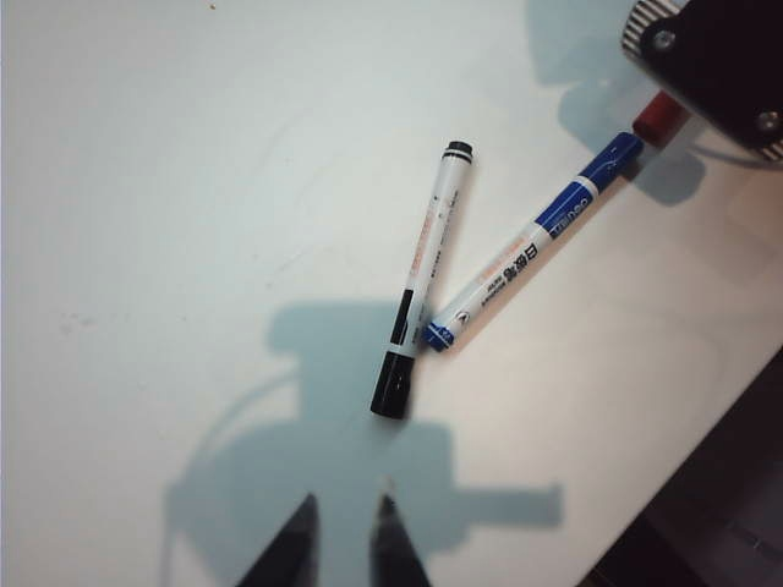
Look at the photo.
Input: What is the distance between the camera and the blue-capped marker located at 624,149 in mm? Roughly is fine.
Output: 277 millimetres
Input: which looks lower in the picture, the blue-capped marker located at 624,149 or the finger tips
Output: the finger tips
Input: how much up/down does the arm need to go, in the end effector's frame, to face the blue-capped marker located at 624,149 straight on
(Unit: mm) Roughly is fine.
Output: up 8 millimetres
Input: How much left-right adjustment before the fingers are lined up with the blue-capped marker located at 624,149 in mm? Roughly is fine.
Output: right 117 millimetres
